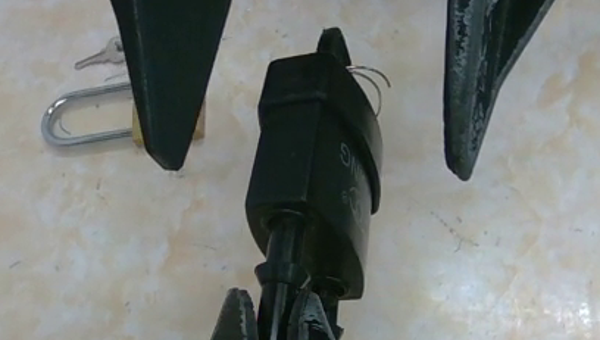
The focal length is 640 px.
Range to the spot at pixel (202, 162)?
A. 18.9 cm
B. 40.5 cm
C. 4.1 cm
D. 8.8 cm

B

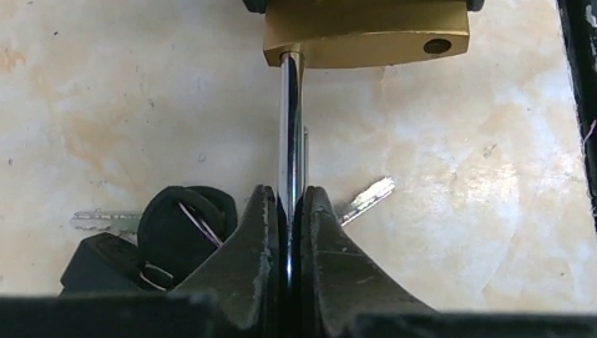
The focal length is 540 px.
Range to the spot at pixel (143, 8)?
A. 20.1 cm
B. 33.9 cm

A

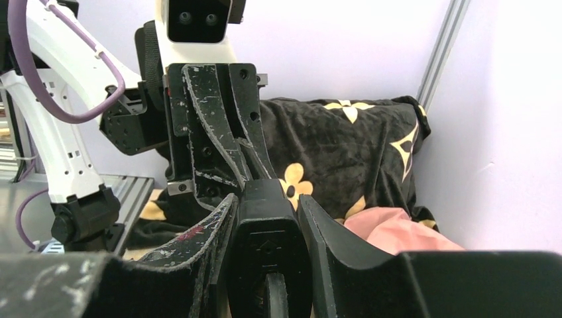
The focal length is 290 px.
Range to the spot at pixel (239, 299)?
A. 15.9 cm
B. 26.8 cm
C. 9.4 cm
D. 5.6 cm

C

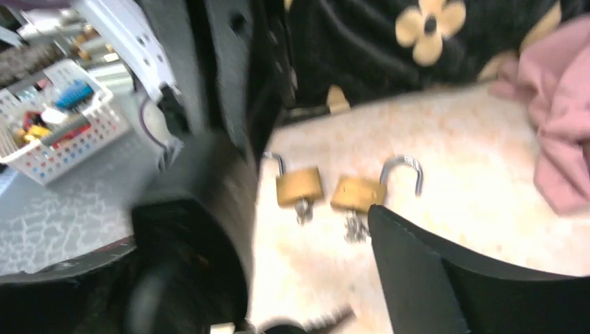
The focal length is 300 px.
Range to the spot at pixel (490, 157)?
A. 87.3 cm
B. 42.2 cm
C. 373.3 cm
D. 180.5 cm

B

